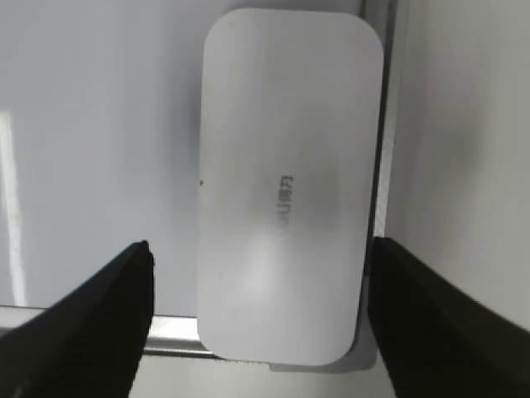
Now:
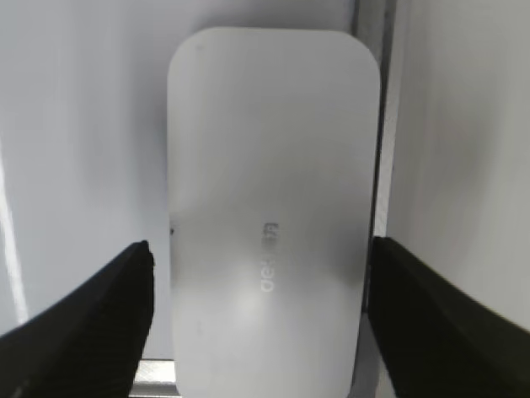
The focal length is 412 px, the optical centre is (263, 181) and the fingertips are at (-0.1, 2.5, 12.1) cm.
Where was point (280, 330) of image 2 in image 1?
[289, 283]
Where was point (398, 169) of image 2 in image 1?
[398, 161]
